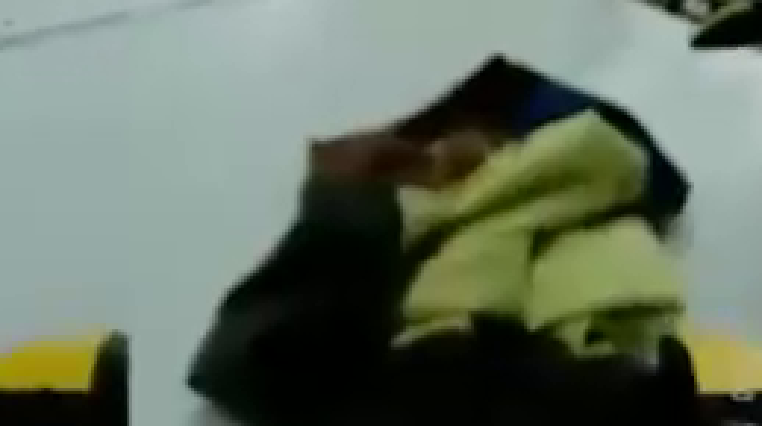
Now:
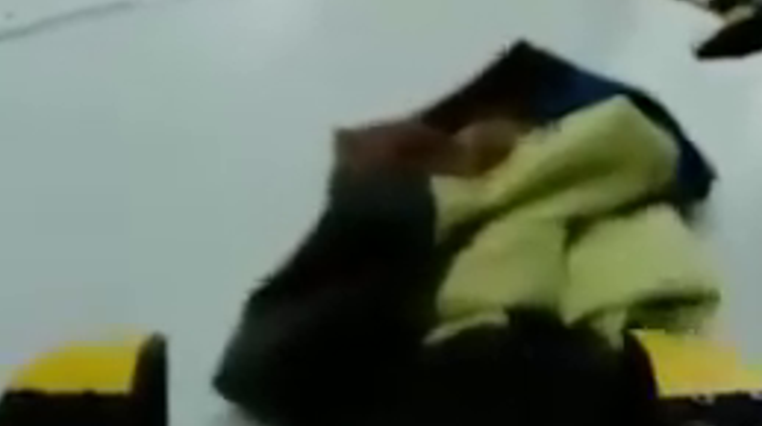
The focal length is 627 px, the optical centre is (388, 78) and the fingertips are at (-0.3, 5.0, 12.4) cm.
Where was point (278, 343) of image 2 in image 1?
[251, 345]
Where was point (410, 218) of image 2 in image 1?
[376, 228]
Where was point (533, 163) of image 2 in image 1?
[503, 174]
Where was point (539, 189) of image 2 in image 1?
[508, 200]
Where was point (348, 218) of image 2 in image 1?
[317, 227]
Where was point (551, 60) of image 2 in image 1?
[527, 73]
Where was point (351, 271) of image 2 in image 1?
[319, 277]
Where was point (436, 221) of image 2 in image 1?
[403, 231]
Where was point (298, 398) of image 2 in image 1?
[271, 397]
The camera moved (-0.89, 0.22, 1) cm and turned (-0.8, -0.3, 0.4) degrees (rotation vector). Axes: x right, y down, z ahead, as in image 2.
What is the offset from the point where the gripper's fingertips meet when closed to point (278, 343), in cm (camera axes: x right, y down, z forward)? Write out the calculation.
Match in image 1: (251, 345)
Lens distortion: too large to triangulate
Depth by eye ≈ 17.5 cm
Right of the camera ≈ -3.3 cm
Down from the camera ≈ 8.0 cm
Offset = (right, down, depth) − fingertips = (-3.3, 8.0, 17.5) − (-0.3, 5.0, 12.4) = (-3.0, 3.0, 5.1) cm
Would closing now pinch that exact spot? no
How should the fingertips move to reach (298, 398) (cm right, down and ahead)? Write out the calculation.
Match in image 1: (271, 397)
Lens distortion: too large to triangulate
Depth by eye ≈ 17.3 cm
Right of the camera ≈ -2.7 cm
Down from the camera ≈ 9.8 cm
Offset = (right, down, depth) − fingertips = (-2.7, 9.8, 17.3) − (-0.3, 5.0, 12.4) = (-2.4, 4.8, 4.9) cm
Would closing now pinch that exact spot? no
